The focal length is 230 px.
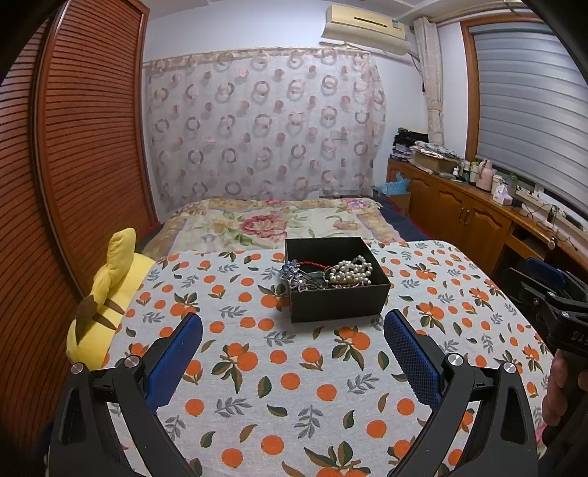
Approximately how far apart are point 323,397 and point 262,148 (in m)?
2.08

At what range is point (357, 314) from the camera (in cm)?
29.0

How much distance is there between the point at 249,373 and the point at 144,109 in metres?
2.40

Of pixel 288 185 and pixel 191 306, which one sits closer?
pixel 191 306

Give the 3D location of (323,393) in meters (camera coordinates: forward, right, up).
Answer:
(0.200, 0.031, -0.151)

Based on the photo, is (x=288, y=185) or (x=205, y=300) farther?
(x=288, y=185)

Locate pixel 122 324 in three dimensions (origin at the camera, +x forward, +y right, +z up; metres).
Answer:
(0.253, -0.256, -0.113)

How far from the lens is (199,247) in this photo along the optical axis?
0.95 meters

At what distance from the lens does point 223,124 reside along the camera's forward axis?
176.5 centimetres

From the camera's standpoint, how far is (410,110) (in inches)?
72.56

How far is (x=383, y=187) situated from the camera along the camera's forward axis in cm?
189.9

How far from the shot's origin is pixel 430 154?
1.48 m

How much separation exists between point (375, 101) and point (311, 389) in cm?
239.3

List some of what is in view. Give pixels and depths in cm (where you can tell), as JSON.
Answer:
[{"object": "orange-print tablecloth", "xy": [279, 371], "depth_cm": 22.5}, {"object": "blue flower hairpin", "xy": [292, 273], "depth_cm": 27.2}, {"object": "red cord", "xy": [312, 263]}, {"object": "black open box", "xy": [336, 281], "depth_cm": 33.2}]

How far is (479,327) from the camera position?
0.25 m

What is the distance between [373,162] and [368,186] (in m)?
0.27

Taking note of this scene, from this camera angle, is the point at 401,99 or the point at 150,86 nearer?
the point at 150,86

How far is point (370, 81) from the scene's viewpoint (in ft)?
5.49
